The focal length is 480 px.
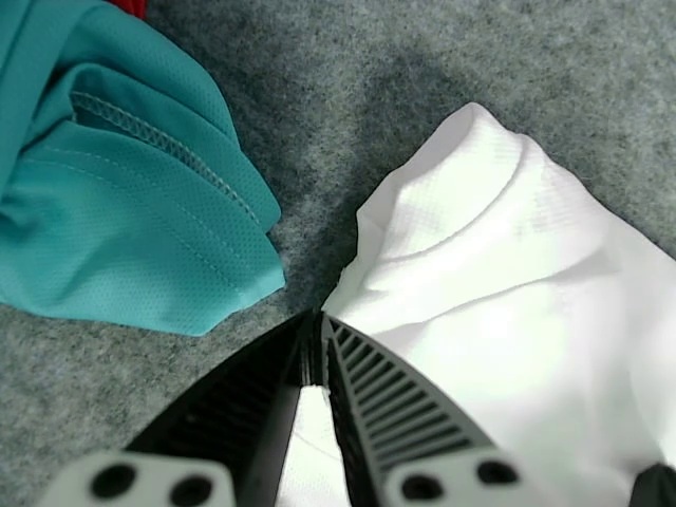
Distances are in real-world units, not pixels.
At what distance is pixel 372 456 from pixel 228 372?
0.115 feet

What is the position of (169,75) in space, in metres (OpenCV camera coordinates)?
(-0.043, -0.046, 0.128)

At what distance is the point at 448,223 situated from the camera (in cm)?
12.8

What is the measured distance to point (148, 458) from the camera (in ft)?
0.248

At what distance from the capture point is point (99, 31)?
118mm

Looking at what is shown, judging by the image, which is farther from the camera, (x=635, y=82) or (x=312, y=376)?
(x=635, y=82)

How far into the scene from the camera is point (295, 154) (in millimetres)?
155

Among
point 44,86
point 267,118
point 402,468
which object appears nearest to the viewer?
point 402,468

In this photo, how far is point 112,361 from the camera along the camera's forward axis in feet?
0.494

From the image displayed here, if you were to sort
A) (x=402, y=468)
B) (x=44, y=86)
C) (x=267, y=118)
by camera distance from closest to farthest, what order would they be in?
1. (x=402, y=468)
2. (x=44, y=86)
3. (x=267, y=118)

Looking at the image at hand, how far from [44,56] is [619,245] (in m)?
0.169

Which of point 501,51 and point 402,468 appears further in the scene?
point 501,51

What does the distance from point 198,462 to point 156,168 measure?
0.078 m

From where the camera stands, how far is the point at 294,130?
0.508 feet

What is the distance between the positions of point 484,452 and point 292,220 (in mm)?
98

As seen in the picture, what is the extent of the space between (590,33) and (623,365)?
0.113 metres

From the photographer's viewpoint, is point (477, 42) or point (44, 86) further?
point (477, 42)

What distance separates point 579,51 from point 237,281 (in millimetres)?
140

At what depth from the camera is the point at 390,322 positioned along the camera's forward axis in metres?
0.136

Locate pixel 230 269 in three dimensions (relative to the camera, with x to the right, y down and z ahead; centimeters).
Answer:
(-2.6, 0.6, 12.7)

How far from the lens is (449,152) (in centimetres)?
12.5

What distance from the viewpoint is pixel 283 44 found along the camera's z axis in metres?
0.152

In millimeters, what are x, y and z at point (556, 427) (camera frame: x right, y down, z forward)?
(77, 60, 163)
